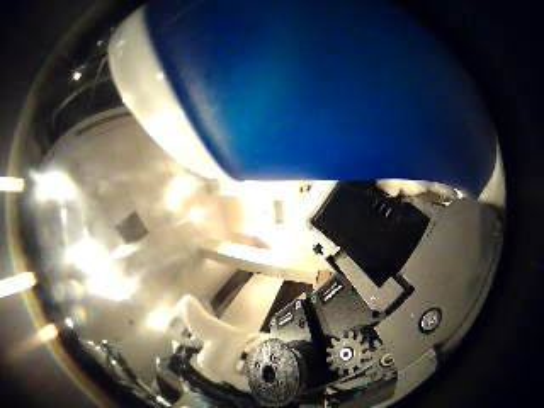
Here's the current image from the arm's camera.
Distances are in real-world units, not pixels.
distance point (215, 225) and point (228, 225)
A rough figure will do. about 41cm
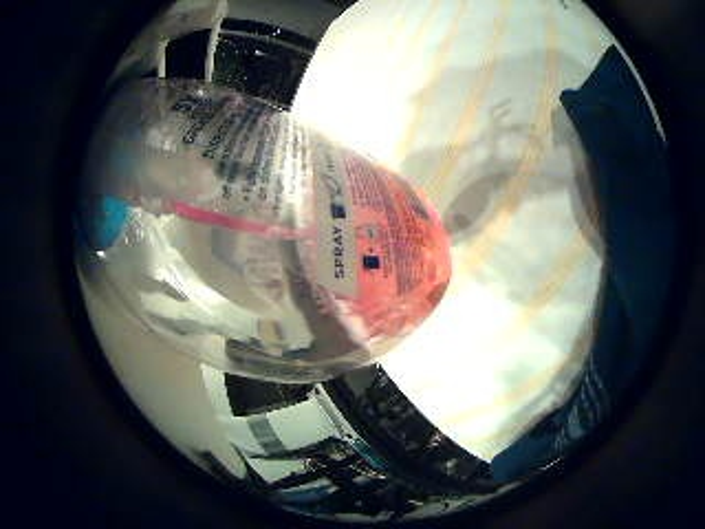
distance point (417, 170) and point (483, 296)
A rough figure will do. about 15cm
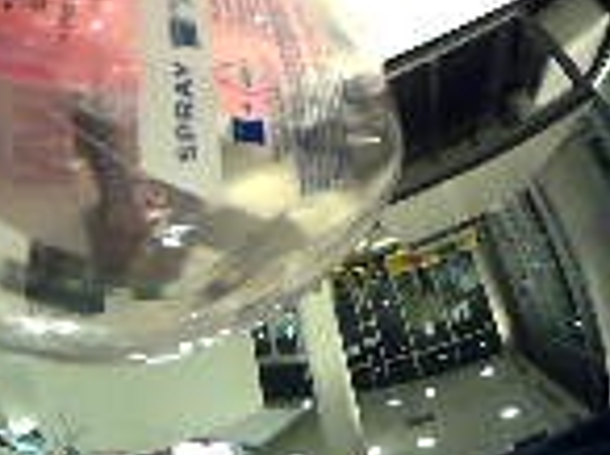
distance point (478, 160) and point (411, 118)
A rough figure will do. about 100cm
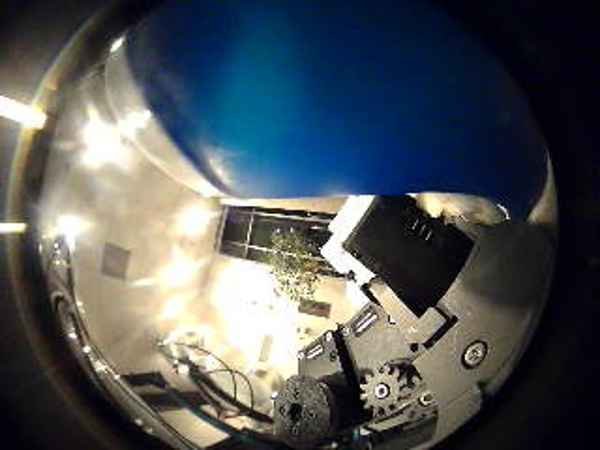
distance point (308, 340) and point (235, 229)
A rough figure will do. about 304cm
